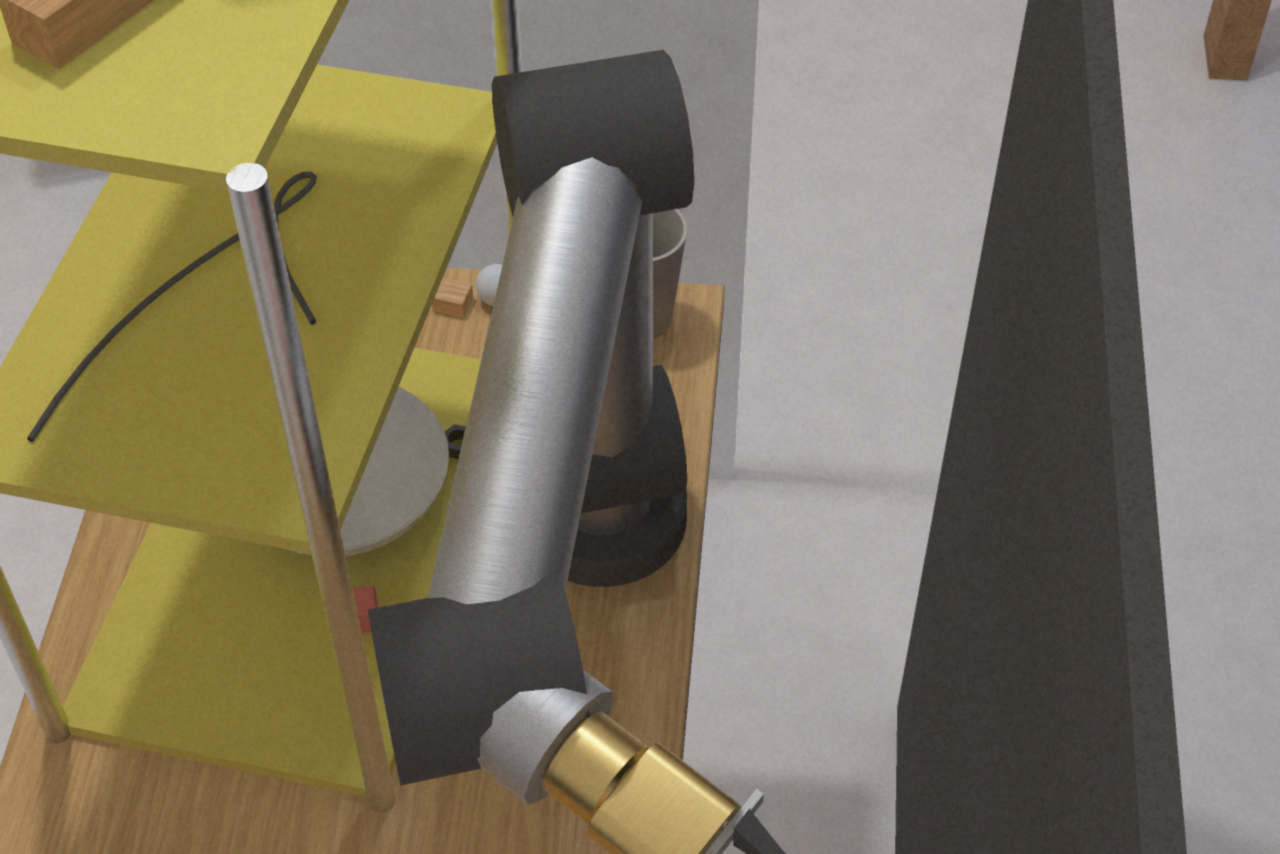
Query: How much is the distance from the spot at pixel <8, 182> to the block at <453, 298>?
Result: 1.4 m
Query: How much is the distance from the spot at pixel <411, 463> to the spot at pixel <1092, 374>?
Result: 0.7 m
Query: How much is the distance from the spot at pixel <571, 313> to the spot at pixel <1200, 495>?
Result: 1.5 m
